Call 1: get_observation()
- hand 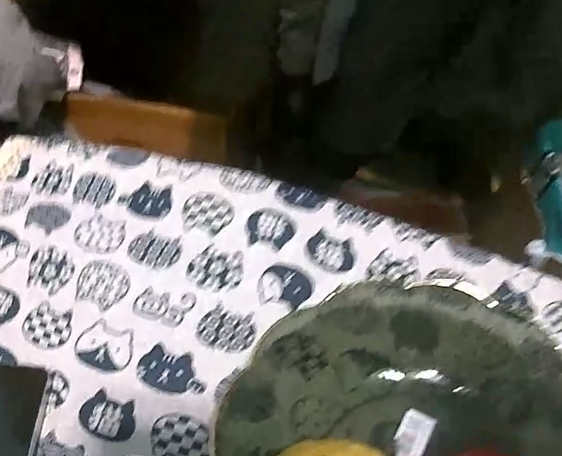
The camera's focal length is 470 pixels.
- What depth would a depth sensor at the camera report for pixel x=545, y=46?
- 0.471 meters.
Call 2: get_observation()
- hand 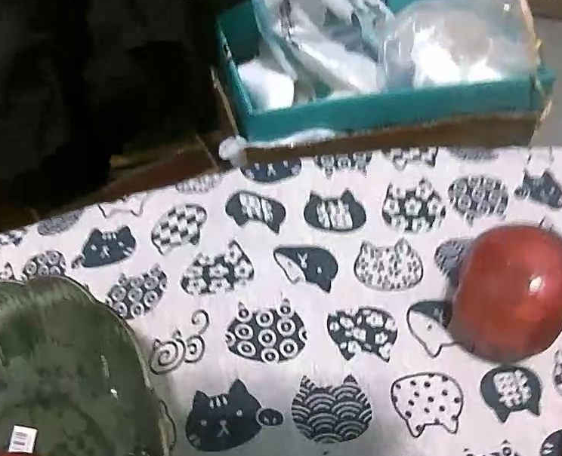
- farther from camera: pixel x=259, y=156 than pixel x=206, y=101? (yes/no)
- No.
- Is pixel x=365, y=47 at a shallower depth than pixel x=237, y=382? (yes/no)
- No.
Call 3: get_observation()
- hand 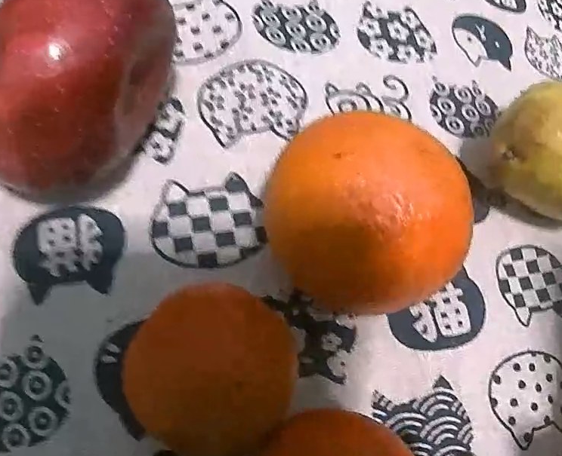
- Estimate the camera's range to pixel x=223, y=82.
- 0.175 meters.
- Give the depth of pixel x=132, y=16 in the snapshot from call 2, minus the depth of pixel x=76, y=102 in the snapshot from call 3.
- 0.383 meters.
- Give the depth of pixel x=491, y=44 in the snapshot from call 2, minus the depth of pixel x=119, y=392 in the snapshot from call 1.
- 0.186 meters.
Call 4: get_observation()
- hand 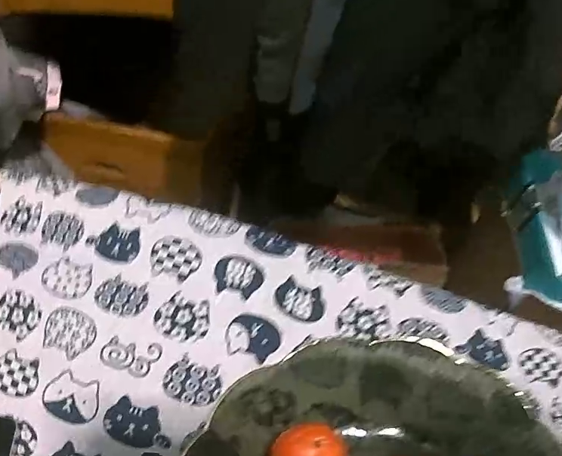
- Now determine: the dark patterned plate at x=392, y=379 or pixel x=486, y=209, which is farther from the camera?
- Pixel x=486, y=209.
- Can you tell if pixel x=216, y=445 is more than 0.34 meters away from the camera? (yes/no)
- No.
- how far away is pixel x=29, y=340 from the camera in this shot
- 0.299 meters.
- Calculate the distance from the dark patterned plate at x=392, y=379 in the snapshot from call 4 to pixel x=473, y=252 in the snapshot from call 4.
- 0.395 meters.
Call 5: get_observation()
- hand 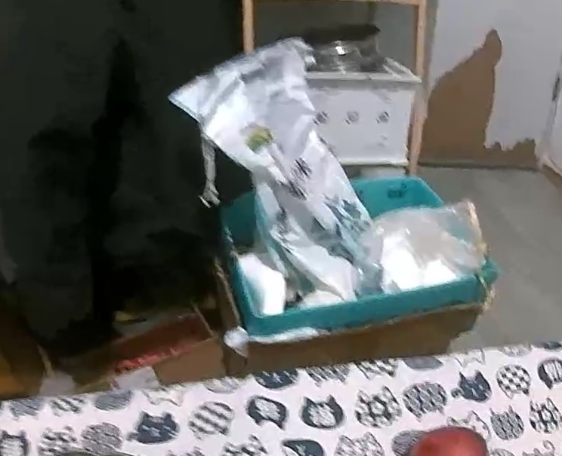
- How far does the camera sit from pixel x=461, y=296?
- 0.585 meters.
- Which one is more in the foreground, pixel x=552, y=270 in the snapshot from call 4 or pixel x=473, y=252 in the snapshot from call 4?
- Pixel x=552, y=270 in the snapshot from call 4.
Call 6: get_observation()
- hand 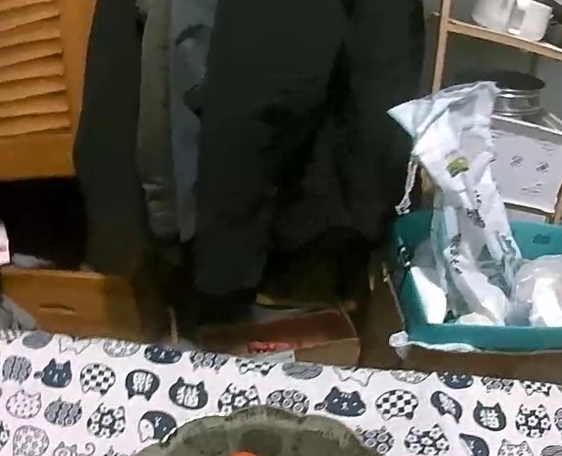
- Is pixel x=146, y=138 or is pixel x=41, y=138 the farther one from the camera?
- Pixel x=41, y=138.
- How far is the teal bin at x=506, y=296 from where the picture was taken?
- 0.621 meters.
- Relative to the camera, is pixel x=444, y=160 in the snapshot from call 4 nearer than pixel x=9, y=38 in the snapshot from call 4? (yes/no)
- Yes.
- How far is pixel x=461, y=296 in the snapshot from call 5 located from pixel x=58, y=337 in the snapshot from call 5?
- 0.712 meters.
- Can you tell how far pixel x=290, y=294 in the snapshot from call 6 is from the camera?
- 0.943 meters.
